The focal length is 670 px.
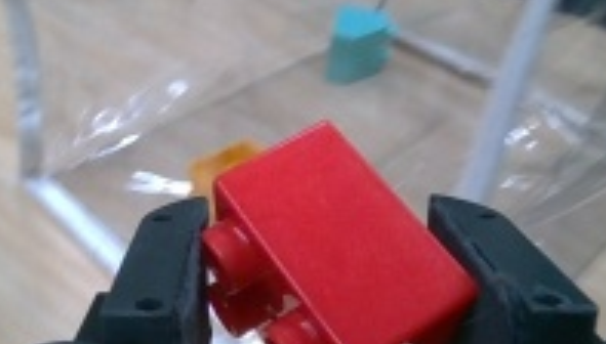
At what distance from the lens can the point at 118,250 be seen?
0.266m

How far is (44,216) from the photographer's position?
287 mm

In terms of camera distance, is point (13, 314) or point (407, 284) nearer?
point (407, 284)

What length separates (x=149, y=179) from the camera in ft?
1.014

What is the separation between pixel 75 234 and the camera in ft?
0.906

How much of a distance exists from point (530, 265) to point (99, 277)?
21.3 centimetres

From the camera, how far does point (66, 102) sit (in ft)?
1.011

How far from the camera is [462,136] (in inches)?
14.03

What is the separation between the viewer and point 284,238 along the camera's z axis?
86 millimetres

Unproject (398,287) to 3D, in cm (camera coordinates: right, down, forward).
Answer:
(1.2, 1.4, 8.3)

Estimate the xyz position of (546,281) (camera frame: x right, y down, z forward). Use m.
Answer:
(0.028, 0.013, 0.078)

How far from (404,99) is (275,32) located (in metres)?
0.098

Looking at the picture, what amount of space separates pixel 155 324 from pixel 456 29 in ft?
1.307

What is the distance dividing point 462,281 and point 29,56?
229mm

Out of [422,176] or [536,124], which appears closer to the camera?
[422,176]

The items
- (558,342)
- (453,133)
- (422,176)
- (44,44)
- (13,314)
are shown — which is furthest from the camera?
(453,133)

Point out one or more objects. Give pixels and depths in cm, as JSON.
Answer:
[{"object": "red brick", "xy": [327, 262], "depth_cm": 8.4}]

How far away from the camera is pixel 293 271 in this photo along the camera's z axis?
83 mm
